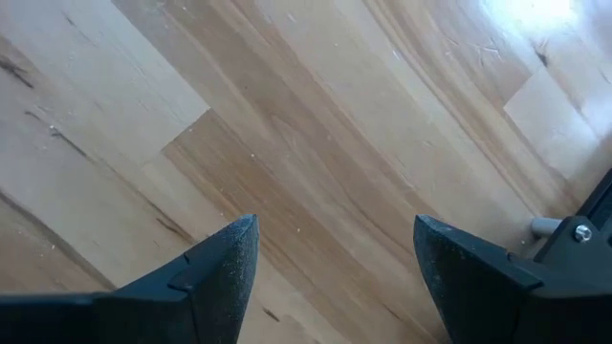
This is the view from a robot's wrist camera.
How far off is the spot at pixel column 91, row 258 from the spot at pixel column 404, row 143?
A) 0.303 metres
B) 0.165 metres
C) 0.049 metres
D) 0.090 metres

B

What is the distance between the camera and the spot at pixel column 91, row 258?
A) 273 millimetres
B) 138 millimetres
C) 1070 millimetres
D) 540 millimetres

B

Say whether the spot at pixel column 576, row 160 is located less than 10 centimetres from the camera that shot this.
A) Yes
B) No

B

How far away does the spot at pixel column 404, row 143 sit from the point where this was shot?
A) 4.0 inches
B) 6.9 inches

B

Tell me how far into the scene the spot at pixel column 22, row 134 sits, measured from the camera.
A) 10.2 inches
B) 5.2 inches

B

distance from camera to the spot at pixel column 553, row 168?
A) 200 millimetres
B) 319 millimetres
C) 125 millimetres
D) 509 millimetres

A

